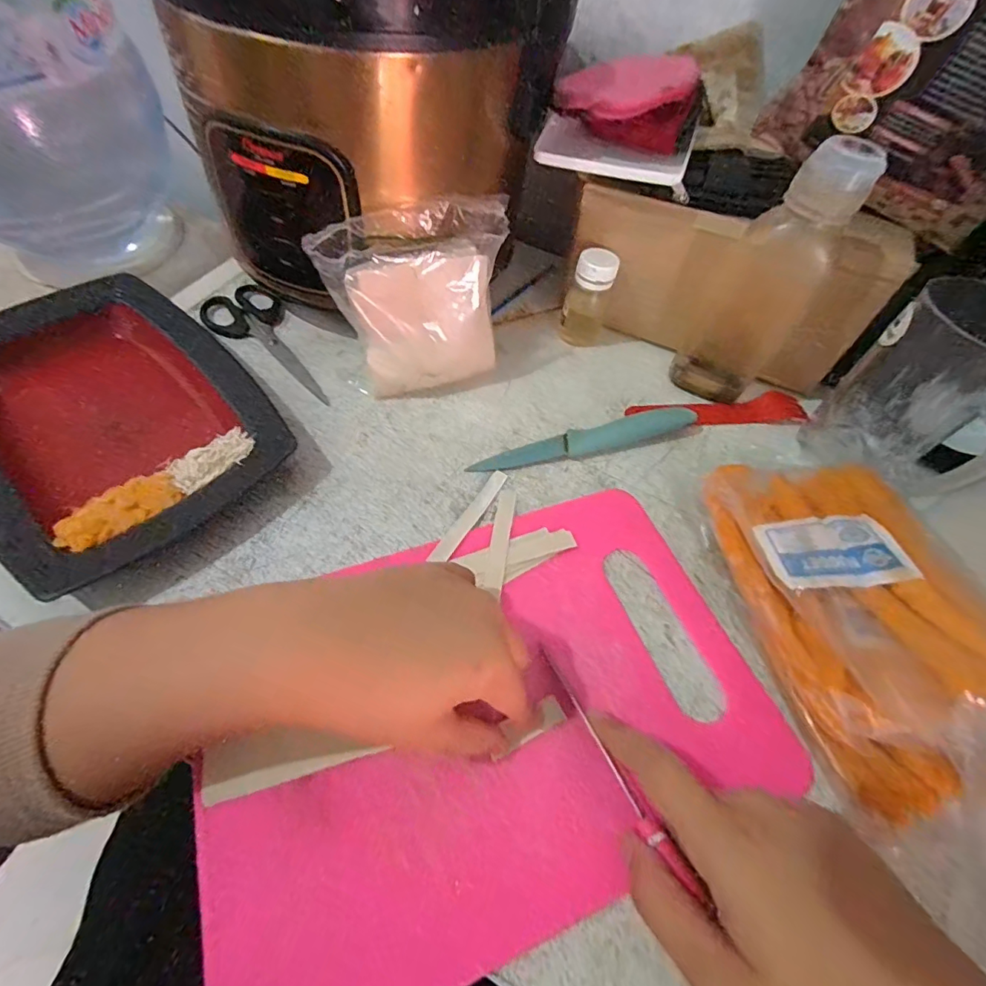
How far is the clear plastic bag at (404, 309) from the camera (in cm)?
36.8
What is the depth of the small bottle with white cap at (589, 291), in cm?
42.6
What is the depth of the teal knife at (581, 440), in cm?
37.4
